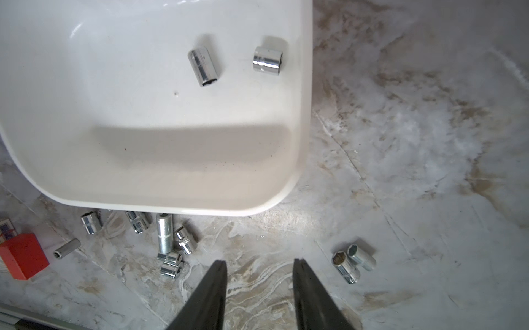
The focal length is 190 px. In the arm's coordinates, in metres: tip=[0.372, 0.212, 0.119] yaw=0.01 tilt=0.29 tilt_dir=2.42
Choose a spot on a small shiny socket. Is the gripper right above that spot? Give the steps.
Small shiny socket: pixel (267, 57)
Going straight down, the gripper lands at: (283, 189)
Gap right in the picture: about -0.014 m
Gap up in the picture: about 0.110 m
Picture right, in the arm's axes = (cos(yaw), sin(yaw)) = (cos(0.01), sin(0.01)) = (1.000, 0.010)
Picture up, in the arm's axes = (-sin(yaw), cos(yaw)) = (-0.010, 1.000)
Move = gap right * picture right + gap up * picture up = -0.014 * (1.000, 0.010) + 0.110 * (-0.010, 1.000) = (-0.015, 0.110) m
Target = tip + move = (0.372, 0.212) + (-0.015, 0.110) = (0.357, 0.322) m
Distance to move = sqrt((-0.015)^2 + 0.110^2) = 0.111 m
Lined up (within 0.02 m)? 0.111 >= 0.02, so no
